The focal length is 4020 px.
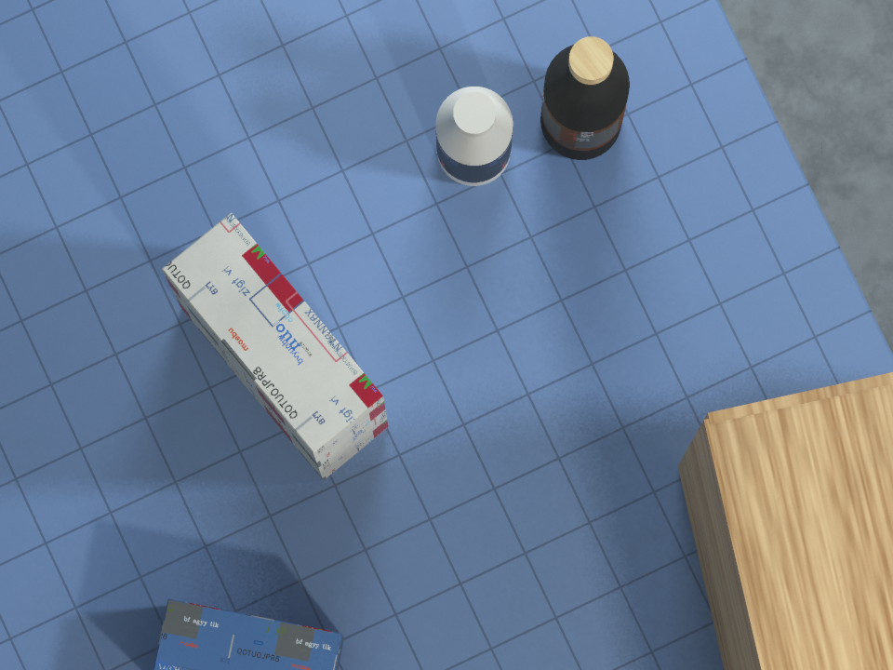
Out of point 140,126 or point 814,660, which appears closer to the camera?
point 814,660

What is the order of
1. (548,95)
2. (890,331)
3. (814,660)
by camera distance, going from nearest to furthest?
1. (814,660)
2. (548,95)
3. (890,331)

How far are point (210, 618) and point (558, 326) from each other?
1.108ft

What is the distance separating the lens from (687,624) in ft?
9.556

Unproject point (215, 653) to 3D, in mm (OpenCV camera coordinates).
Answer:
(-163, 225, 2842)

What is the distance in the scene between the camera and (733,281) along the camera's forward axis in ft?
9.662

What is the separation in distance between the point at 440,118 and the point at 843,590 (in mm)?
482

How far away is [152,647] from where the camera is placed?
291.2cm

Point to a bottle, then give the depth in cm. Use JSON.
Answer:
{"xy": [584, 100], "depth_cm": 278.8}

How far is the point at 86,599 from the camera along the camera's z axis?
291.7cm

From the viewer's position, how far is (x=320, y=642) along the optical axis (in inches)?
111.91

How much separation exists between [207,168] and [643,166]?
1.050 feet

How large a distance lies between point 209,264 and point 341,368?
0.115m

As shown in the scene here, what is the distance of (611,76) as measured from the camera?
278.4 cm

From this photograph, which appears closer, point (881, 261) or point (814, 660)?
point (814, 660)

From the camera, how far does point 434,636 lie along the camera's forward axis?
2912 mm

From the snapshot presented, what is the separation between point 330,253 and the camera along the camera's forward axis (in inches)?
116.09

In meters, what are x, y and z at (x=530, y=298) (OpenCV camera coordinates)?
(0.062, -0.027, 2.944)
